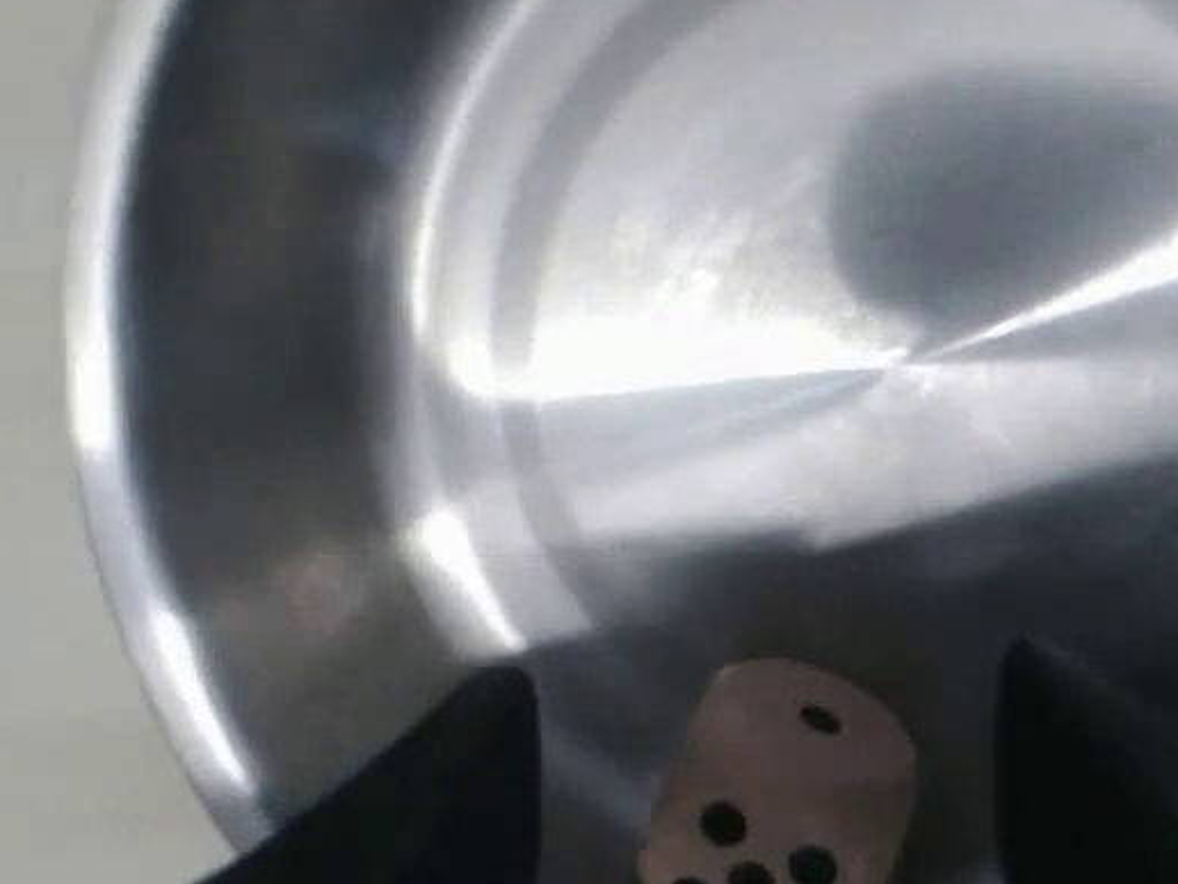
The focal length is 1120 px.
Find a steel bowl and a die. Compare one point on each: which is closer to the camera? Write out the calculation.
Steel bowl: pixel (619, 332), depth ≈ 15.9 cm
Die: pixel (781, 816), depth ≈ 13.0 cm
Compare the depths: 13.0 < 15.9
Closer: die
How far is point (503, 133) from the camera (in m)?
0.155
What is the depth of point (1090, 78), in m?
0.139
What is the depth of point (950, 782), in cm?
15.7
